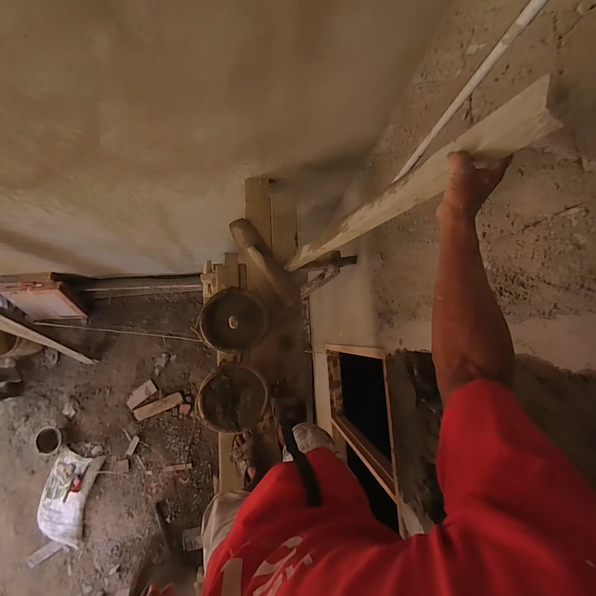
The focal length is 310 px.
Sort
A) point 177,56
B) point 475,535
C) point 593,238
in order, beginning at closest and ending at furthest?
point 475,535
point 593,238
point 177,56

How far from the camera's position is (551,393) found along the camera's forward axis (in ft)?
1.703

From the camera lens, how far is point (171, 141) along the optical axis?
122.8cm

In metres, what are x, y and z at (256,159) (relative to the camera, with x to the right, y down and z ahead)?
(-0.184, -0.592, 1.341)

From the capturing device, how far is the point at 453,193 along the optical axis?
46.5 centimetres

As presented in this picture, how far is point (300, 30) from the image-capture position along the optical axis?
2.493 feet

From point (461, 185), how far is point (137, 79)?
38.66 inches

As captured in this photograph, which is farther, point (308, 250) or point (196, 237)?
point (196, 237)

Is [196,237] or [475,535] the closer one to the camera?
[475,535]

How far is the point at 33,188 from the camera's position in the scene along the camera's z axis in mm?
1513

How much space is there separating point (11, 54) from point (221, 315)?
0.922 m

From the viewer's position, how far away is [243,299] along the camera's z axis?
1.233 m

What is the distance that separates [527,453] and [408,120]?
3.400 ft

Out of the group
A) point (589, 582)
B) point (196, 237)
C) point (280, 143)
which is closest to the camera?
point (589, 582)

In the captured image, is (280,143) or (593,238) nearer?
(593,238)

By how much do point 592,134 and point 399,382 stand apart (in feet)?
2.875

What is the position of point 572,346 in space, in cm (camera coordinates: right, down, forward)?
(41.1, 7.3, 48.1)

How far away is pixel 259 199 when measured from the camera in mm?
1503

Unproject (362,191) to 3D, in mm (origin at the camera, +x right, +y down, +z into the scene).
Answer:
(288, -489, 1452)

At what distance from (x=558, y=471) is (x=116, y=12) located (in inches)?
43.71

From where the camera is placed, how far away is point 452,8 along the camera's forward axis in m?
0.768

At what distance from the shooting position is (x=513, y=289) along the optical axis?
1.981 ft

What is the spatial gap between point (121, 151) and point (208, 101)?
45.5 centimetres
